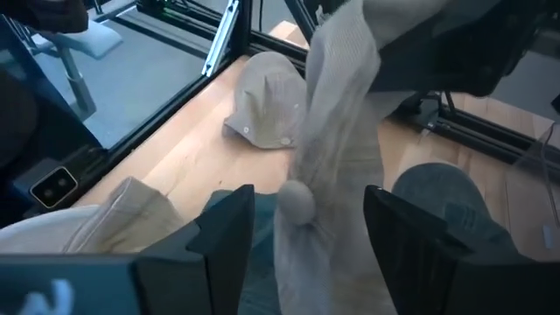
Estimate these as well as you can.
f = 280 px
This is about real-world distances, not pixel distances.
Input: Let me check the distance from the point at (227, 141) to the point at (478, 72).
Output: 37.3 centimetres
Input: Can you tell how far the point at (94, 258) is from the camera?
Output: 3.7 centimetres
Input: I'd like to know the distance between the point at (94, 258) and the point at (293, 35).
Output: 72.1 centimetres
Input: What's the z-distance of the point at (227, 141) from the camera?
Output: 46.7 centimetres
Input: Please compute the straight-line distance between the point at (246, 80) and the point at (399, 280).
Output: 44.6 centimetres
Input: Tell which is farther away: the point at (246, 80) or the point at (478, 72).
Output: the point at (246, 80)
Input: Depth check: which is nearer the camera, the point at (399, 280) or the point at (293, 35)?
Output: the point at (399, 280)
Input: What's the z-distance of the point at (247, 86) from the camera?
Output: 47.3 centimetres
